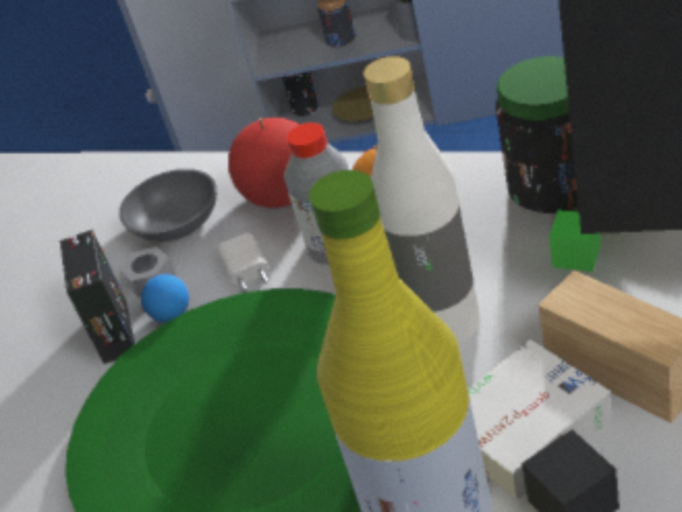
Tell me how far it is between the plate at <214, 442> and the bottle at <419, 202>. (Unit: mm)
It's about 235 mm.
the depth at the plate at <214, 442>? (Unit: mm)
800 mm or so.
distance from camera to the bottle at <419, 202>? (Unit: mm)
Maybe 736 mm.
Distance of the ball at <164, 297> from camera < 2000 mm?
yes
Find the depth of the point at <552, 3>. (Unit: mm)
Estimated at 2276 mm.
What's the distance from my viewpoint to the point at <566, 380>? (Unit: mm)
It's 739 mm away.
